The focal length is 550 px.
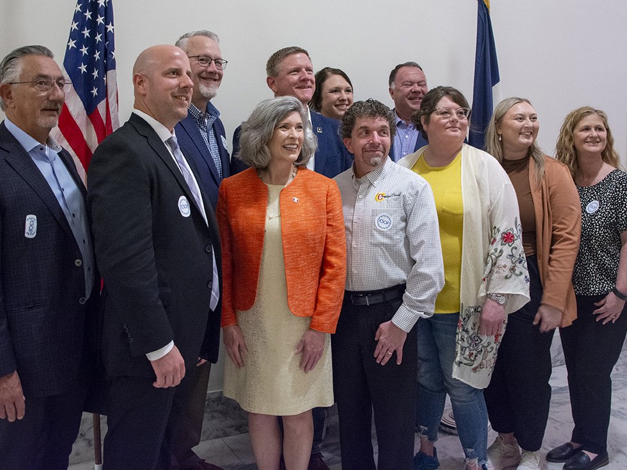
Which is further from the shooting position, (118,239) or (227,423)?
(227,423)

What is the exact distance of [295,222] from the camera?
209 centimetres

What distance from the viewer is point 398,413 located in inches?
88.1

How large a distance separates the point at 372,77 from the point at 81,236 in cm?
246

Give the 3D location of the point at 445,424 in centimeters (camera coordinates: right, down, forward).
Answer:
(77, 111, 325)

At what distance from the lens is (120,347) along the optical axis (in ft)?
5.52

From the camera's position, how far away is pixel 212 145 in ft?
8.44

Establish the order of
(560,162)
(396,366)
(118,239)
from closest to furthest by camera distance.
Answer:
1. (118,239)
2. (396,366)
3. (560,162)

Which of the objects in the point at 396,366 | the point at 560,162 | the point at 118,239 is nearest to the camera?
the point at 118,239

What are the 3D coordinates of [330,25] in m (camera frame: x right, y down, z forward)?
(0.10, -1.33, 3.49)

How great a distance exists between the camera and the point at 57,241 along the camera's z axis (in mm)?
1704

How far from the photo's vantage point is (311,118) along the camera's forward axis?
2.78 metres

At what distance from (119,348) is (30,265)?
0.37 meters

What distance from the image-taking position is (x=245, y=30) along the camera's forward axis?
3196 mm

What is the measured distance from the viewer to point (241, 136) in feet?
7.15

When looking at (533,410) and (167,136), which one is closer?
(167,136)

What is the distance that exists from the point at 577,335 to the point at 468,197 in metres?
1.10

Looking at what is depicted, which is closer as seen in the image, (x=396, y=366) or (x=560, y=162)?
(x=396, y=366)

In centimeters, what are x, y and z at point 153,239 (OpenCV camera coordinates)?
(-51, 2, 172)

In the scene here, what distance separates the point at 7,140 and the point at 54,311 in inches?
22.4

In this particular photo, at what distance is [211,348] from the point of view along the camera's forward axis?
2.04 metres

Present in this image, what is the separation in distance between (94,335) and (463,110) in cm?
176

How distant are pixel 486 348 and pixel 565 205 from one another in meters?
0.78
